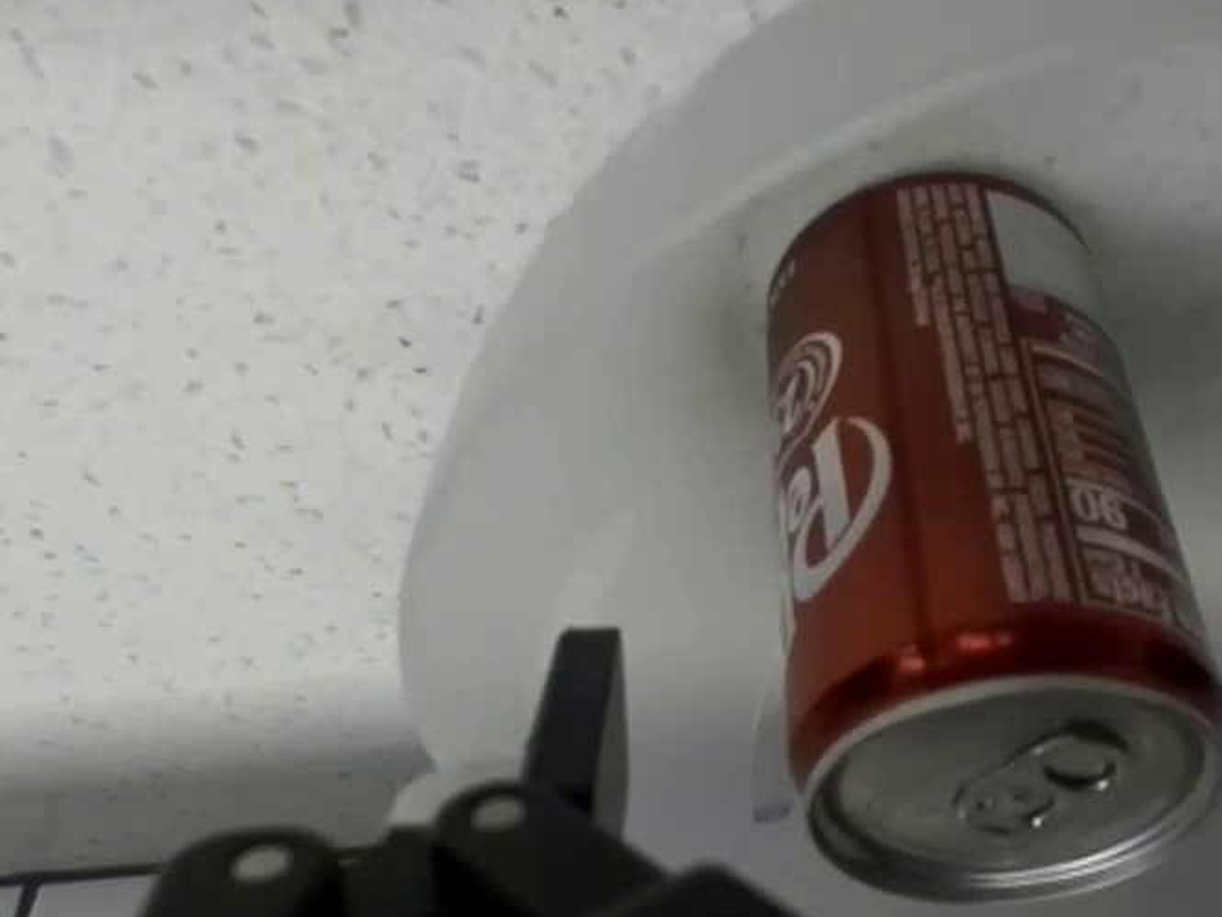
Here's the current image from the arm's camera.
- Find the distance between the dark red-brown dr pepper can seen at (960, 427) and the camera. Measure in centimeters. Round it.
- 18 centimeters
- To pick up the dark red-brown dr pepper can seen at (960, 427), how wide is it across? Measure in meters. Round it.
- 0.05 meters
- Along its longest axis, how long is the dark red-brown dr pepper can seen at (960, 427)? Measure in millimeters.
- 113 millimeters
